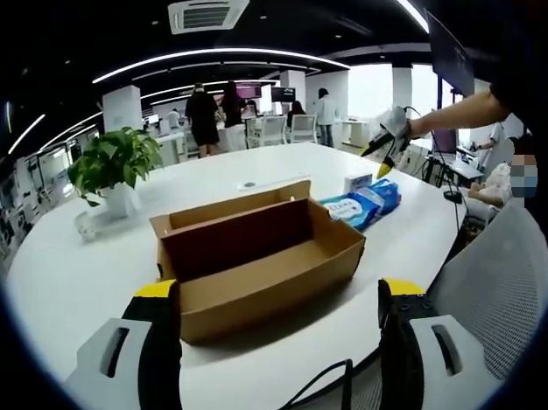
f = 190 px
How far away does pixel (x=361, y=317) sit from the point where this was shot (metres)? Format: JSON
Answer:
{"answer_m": 0.216}
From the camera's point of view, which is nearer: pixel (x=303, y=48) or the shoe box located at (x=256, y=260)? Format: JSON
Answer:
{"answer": "shoe box located at (x=256, y=260)"}
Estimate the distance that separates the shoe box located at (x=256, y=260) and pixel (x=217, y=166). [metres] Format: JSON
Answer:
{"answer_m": 0.687}
